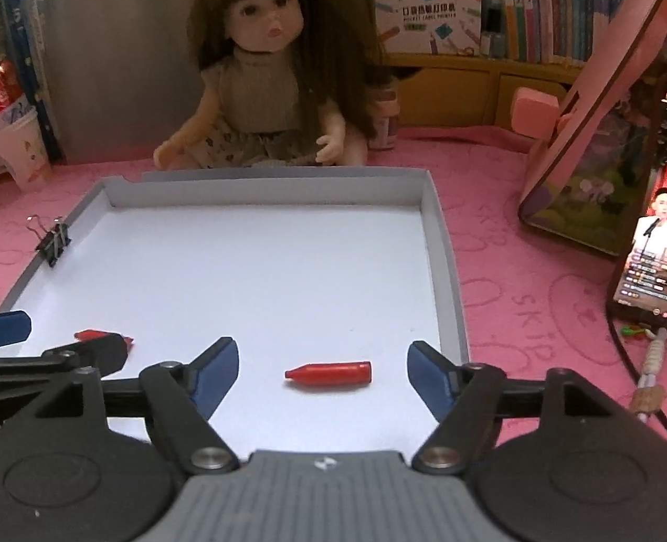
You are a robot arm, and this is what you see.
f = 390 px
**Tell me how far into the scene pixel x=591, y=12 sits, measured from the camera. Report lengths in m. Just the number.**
0.327

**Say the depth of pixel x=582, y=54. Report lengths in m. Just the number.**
0.370

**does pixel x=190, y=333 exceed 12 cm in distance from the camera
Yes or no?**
yes

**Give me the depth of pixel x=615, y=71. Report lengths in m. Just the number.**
0.181

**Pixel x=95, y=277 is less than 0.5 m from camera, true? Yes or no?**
yes

